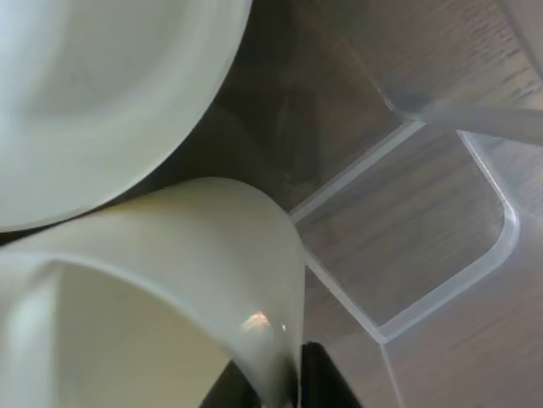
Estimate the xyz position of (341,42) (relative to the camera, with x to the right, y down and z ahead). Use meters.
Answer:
(0.024, -0.055, 0.156)

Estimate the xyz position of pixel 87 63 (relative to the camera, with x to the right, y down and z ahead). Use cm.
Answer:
(-5.1, -3.9, 13.0)

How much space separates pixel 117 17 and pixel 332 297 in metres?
0.129

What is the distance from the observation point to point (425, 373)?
21.0 cm

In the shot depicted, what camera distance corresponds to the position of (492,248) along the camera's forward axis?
188 mm

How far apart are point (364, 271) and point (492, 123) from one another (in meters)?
0.075

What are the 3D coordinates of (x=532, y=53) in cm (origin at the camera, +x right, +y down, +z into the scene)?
(9.3, -5.3, 16.0)

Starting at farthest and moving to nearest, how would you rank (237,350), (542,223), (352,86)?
(542,223) → (352,86) → (237,350)

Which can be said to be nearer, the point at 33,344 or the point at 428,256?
the point at 33,344

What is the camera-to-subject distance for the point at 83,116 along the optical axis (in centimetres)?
13.1

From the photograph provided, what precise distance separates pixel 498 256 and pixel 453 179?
42mm

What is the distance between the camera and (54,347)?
0.125 m

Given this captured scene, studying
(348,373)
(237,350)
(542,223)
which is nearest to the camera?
(237,350)

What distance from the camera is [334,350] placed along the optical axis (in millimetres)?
202

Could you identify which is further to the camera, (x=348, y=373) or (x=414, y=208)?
(x=348, y=373)

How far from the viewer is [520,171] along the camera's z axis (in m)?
0.177

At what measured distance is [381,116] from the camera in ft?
0.544

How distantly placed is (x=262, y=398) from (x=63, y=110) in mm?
99

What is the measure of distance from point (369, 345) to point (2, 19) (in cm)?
17.9

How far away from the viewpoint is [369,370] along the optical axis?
0.207m

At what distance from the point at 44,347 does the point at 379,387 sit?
14.8 centimetres

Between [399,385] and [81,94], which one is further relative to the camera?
[399,385]

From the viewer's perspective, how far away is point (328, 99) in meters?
0.163
